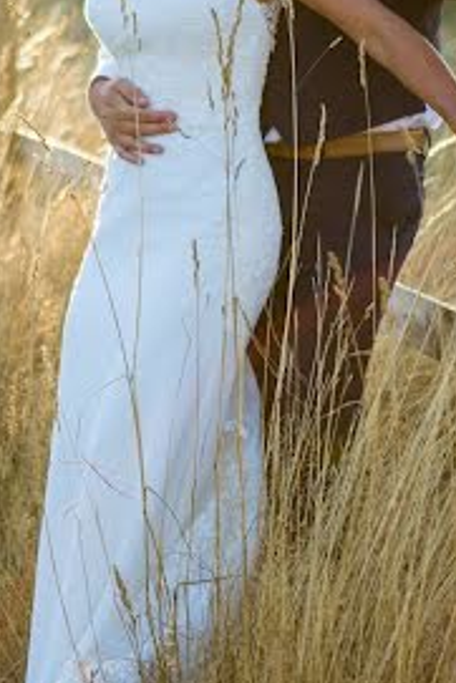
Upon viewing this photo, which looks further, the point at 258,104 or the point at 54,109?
the point at 54,109

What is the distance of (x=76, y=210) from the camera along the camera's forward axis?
17.9 feet

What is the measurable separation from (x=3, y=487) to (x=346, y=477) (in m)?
1.62

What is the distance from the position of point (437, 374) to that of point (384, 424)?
15 cm

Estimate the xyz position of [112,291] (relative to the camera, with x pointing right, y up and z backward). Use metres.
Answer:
(-0.22, 0.10, -4.06)

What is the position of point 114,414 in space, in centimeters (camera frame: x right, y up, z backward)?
(-21, -14, -399)

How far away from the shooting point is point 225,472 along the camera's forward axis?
12.9ft

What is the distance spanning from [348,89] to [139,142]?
415mm

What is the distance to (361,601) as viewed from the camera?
340 cm

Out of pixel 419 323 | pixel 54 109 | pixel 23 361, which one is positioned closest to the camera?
pixel 419 323

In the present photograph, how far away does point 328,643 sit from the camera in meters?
3.32

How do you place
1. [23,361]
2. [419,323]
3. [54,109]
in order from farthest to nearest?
[54,109] → [23,361] → [419,323]

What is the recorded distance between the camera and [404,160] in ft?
13.5

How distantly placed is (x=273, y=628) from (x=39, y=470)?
1.26 metres

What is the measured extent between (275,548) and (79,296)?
0.83 metres

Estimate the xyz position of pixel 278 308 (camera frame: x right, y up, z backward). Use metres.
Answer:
(0.10, 0.06, -4.12)

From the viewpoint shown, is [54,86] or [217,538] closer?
[217,538]

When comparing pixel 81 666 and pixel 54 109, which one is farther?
pixel 54 109

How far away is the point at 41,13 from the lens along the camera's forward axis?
7.94 metres

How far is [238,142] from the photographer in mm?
3950

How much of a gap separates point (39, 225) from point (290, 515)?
2212 mm

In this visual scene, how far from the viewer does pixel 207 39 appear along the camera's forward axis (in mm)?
3931

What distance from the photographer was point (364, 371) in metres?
4.13
